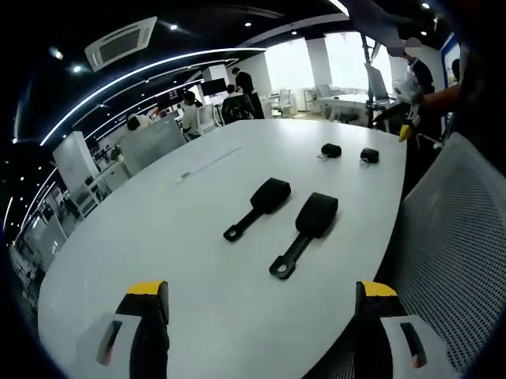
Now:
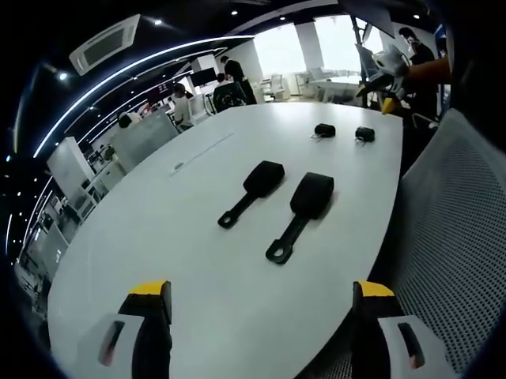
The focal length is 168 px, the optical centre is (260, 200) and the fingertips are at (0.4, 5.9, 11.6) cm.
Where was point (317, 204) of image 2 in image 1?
[321, 224]
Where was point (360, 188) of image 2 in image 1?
[363, 209]
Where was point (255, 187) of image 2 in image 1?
[262, 203]
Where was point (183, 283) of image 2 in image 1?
[182, 290]
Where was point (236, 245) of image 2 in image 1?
[239, 259]
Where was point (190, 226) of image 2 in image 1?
[195, 236]
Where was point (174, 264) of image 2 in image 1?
[174, 271]
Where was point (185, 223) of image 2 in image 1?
[190, 233]
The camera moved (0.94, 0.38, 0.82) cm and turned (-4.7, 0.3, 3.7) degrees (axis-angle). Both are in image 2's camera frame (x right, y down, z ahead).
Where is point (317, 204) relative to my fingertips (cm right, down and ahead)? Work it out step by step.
Same point in image 1: (321, 224)
Lens distortion: small
Corrected for the turn = (321, 224) rotated by (4.7, -0.3, -3.7) degrees = (321, 206)
Parallax in x = 321 - 317 = 4 px, too small to triangulate
Estimated depth ≈ 23.0 cm
Right of the camera ≈ 8.2 cm
Down from the camera ≈ 0.6 cm
From the fingertips = (right, down, depth) - fingertips = (8.2, 0.6, 23.0) - (0.4, 5.9, 11.6) = (7.8, -5.3, 11.4) cm
Between the fingers? no
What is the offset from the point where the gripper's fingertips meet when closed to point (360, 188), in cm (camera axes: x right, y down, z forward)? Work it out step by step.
Same point in image 1: (363, 209)
Lens distortion: too large to triangulate
Estimated depth ≈ 25.7 cm
Right of the camera ≈ 17.6 cm
Down from the camera ≈ -2.2 cm
From the fingertips = (right, down, depth) - fingertips = (17.6, -2.2, 25.7) - (0.4, 5.9, 11.6) = (17.2, -8.1, 14.1) cm
Between the fingers? no
